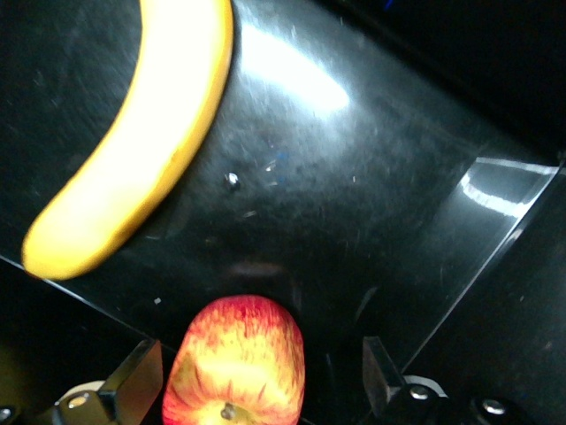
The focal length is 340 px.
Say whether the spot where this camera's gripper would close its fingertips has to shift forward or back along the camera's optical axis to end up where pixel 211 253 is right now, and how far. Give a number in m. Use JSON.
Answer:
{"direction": "forward", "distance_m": 0.039}

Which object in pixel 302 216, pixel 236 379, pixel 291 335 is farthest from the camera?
pixel 302 216

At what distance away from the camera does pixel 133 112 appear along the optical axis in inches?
5.95

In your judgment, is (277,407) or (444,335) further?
(444,335)

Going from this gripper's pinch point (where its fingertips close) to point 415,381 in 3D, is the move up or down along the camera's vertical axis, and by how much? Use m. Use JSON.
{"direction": "down", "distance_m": 0.037}

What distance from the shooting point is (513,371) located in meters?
0.154

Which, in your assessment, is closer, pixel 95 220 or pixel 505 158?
pixel 95 220

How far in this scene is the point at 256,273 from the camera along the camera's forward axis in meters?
0.206

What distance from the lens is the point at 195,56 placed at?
14.9cm

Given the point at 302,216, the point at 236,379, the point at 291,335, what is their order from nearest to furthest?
the point at 236,379 → the point at 291,335 → the point at 302,216

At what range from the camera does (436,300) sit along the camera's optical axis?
0.688 ft

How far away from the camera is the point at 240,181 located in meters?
0.194

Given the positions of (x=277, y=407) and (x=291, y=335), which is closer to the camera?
(x=277, y=407)

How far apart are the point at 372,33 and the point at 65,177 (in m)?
0.187

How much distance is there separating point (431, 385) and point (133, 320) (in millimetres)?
183

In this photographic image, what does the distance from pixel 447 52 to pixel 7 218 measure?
10.15 inches

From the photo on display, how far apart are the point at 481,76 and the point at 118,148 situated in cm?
17.5

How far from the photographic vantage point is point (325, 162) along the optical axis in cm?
19.1

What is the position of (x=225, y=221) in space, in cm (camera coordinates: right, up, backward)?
(-3.5, -0.3, -19.9)

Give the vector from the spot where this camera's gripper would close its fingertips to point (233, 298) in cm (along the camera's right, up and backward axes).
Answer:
(-1.8, 1.7, -2.2)

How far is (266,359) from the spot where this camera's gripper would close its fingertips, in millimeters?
11

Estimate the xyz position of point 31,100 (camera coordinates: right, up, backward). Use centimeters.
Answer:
(-13.9, 6.3, -18.6)

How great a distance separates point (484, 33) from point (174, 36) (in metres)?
0.128

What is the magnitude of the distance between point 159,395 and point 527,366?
7.28 inches

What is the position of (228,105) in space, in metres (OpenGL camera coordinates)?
(-0.031, 0.060, -0.185)

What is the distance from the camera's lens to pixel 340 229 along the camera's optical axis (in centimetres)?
20.0

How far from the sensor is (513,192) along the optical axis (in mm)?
193
